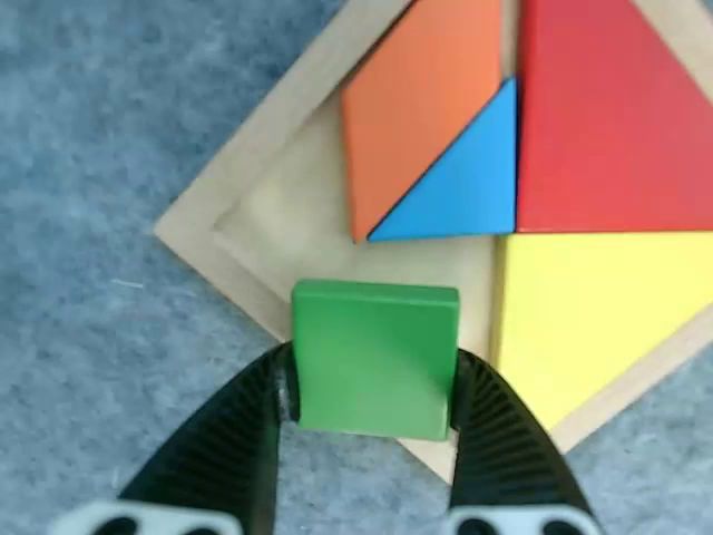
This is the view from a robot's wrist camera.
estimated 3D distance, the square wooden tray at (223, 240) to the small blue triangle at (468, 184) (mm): 61
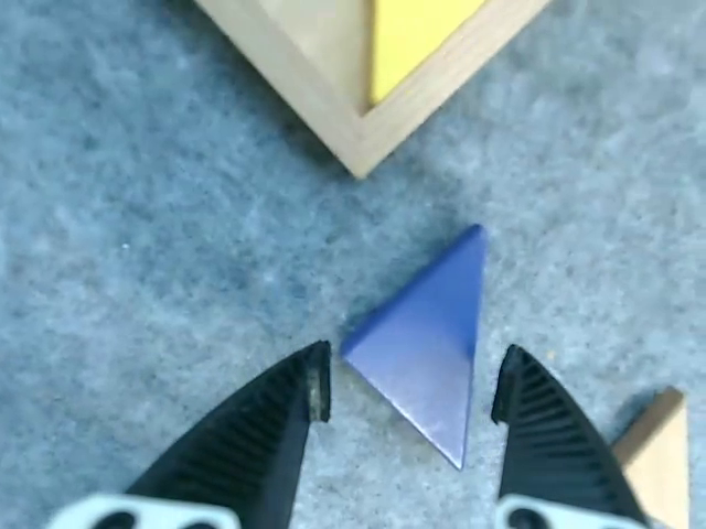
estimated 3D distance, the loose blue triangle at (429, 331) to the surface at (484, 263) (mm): 22
